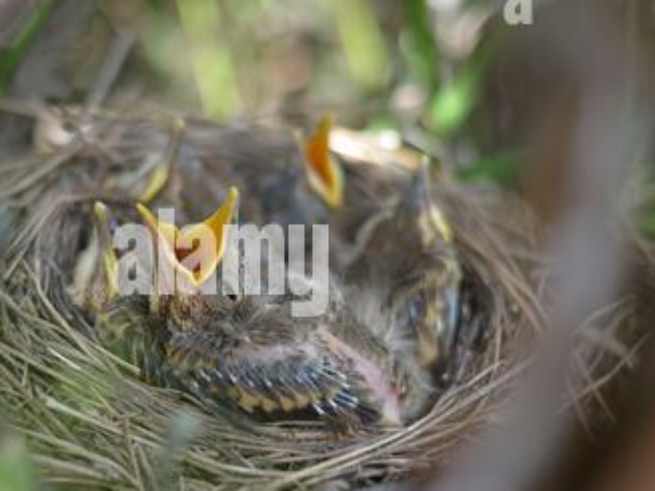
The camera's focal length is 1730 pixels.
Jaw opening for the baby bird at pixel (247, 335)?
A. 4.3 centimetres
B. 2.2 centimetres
A. 4.3 centimetres
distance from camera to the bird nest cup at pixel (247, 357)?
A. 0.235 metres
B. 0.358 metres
B. 0.358 metres
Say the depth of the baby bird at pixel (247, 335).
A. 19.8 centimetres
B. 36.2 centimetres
B. 36.2 centimetres
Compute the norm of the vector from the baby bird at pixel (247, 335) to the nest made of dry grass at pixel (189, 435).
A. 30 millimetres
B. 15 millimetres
A. 30 millimetres
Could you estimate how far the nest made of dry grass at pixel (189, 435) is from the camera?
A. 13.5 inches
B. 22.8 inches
A. 13.5 inches
